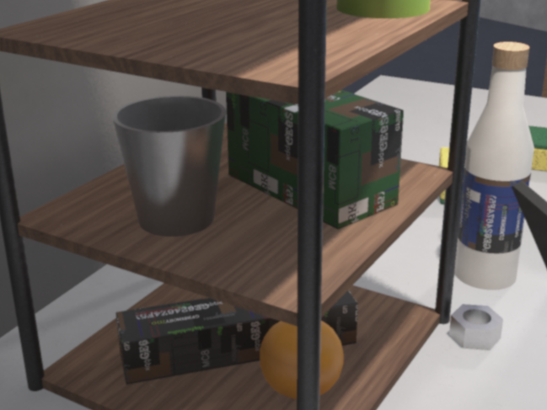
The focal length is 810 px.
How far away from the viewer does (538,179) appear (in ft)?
3.34

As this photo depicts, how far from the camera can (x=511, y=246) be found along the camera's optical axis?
0.77 m

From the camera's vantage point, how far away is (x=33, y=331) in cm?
63.0

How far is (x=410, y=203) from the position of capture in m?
0.62

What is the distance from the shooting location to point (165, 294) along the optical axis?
0.76 meters

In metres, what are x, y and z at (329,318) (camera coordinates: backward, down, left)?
(-0.671, 0.094, -0.046)

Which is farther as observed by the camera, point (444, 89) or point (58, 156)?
point (444, 89)

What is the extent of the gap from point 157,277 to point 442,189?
0.25 meters

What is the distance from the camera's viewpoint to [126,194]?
63.4 cm

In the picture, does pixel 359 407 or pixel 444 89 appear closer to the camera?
pixel 359 407

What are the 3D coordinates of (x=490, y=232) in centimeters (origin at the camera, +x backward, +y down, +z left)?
(-75.8, 2.6, -20.3)

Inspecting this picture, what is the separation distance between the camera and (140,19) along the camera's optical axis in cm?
56.7

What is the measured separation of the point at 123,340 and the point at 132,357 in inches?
0.66

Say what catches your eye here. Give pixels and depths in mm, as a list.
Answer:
- box (348, 152): 557 mm
- bottle (495, 176): 734 mm
- nut (475, 327): 692 mm

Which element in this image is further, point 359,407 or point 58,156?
point 58,156

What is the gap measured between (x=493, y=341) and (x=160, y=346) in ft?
0.93

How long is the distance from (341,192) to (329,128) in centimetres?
4.6

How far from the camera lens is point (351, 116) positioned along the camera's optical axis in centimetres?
56.7
